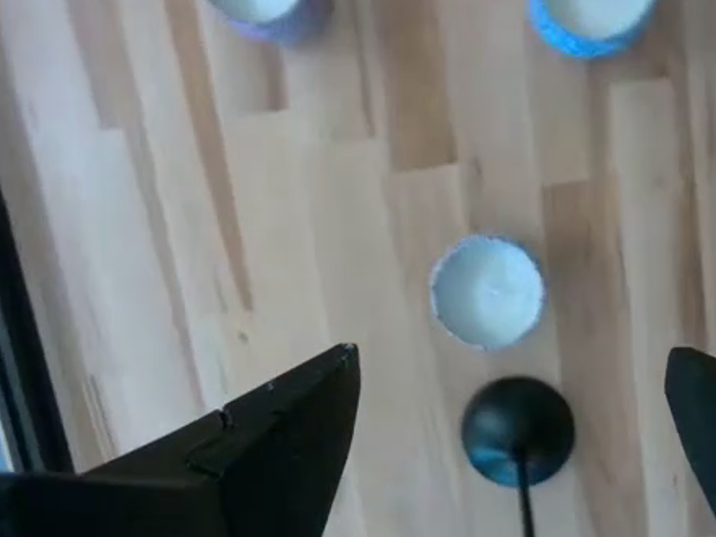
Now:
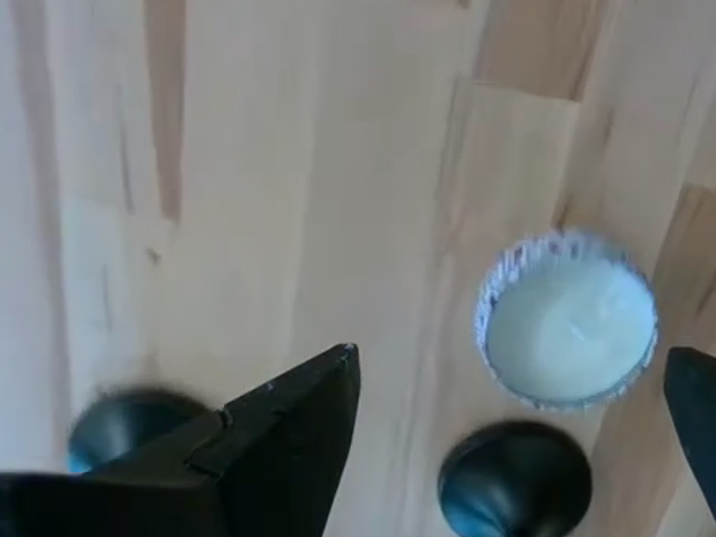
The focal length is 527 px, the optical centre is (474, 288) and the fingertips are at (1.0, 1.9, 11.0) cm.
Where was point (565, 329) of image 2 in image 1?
[490, 293]
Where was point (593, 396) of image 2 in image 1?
[525, 331]
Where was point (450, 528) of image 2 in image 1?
[479, 472]
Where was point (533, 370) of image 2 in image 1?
[480, 326]
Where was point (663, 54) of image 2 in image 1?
[493, 118]
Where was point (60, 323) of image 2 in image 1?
[198, 398]
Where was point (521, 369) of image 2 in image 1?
[472, 327]
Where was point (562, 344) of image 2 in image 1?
[493, 304]
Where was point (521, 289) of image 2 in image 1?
[448, 273]
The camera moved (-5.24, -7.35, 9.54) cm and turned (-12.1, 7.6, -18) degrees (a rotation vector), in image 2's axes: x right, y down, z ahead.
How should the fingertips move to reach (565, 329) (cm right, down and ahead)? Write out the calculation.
In image 1: (490, 293)
Lens distortion: small
With the camera's turn undone = (490, 293) rotated by (12.1, -7.6, 18) degrees = (436, 175)
Disparity in y = 175 − 329 = -154 px
Pixels from centre = 175 − 288 = -113 px
Depth = (focal length × move down − pixels from centre × move ahead) / disparity = (527 × (-7.35) − (-113) × 9.54) / (-154) = (-3873.45 − (-1078.02)) / (-154) = -2795.43 / (-154) = 18.2 cm
Right of the camera = (x − centre x) × depth / focal length = (565 − 474) × 18.2 / 527 = 3.1 cm
Down from the camera = (y − centre y) × depth / focal length = (329 − 288) × 18.2 / 527 = 1.4 cm
From the fingertips = (right, down, depth) − fingertips = (3.1, 1.4, 18.2) − (1.0, 1.9, 11.0) = (2.1, -0.5, 7.2) cm
Would the fingertips close on that exact spot? no
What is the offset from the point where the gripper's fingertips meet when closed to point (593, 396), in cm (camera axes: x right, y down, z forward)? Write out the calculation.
In image 1: (525, 331)
Lens distortion: small
With the camera's turn undone = (525, 331) rotated by (12.1, -7.6, 18) degrees = (458, 224)
Disparity in y = 224 − 396 = -172 px
Pixels from centre = 224 − 288 = -64 px
Depth = (focal length × move down − pixels from centre × move ahead) / disparity = (527 × (-7.35) − (-64) × 9.54) / (-172) = (-3873.45 − (-610.56)) / (-172) = -3262.89 / (-172) = 19.0 cm
Right of the camera = (x − centre x) × depth / focal length = (593 − 474) × 19.0 / 527 = 4.3 cm
Down from the camera = (y − centre y) × depth / focal length = (396 − 288) × 19.0 / 527 = 3.9 cm
From the fingertips = (right, down, depth) − fingertips = (4.3, 3.9, 19.0) − (1.0, 1.9, 11.0) = (3.3, 2.0, 8.0) cm
Would the fingertips close on that exact spot? no
